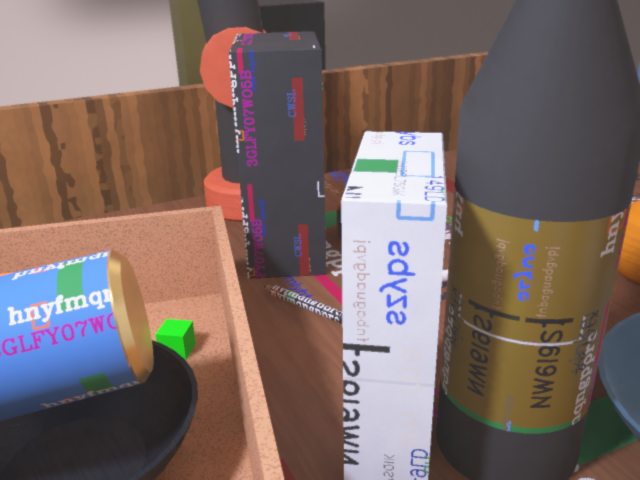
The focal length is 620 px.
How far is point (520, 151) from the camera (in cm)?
24.3
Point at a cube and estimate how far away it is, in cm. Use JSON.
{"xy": [177, 336], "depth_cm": 40.9}
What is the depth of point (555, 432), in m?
0.298
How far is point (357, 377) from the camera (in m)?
0.269
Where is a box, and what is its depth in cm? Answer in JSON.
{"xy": [280, 152], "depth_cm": 47.5}
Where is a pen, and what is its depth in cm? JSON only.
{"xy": [306, 303], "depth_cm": 47.1}
